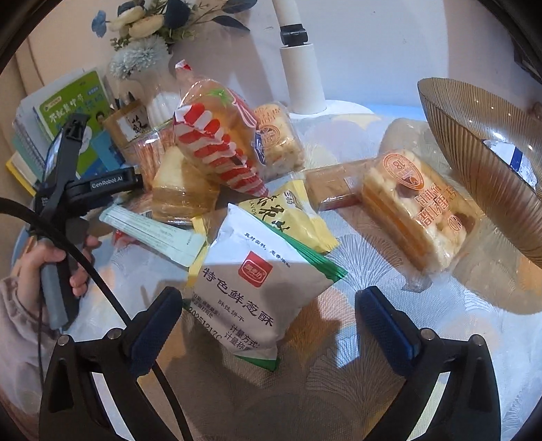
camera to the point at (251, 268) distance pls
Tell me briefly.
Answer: Approximately 9.2 centimeters.
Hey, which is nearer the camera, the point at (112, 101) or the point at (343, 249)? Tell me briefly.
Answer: The point at (343, 249) sits closer.
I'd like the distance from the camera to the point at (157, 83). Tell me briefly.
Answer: Maybe 25.7 centimeters.
